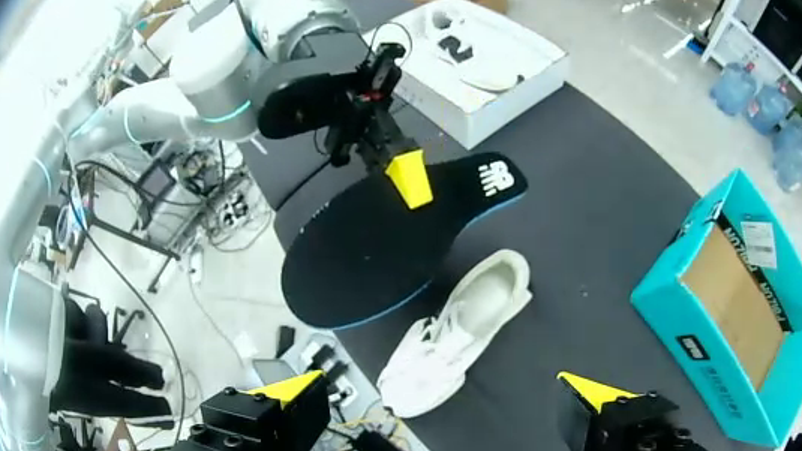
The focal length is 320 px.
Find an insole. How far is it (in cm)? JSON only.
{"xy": [369, 250], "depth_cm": 20.2}
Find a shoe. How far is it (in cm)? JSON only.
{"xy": [426, 370], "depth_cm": 40.0}
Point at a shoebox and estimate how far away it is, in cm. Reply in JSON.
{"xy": [489, 107], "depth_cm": 49.1}
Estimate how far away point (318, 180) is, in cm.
59.4
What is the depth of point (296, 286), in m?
0.173
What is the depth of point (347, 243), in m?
0.197
